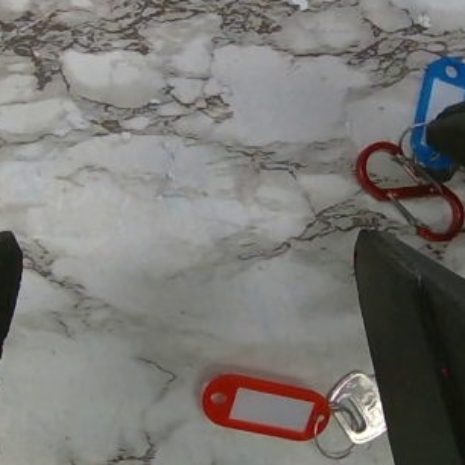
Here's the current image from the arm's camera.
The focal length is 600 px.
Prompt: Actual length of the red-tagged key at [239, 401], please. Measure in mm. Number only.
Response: 49

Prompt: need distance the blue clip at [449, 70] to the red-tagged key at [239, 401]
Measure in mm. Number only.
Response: 161

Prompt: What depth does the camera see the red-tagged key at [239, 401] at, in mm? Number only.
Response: 221

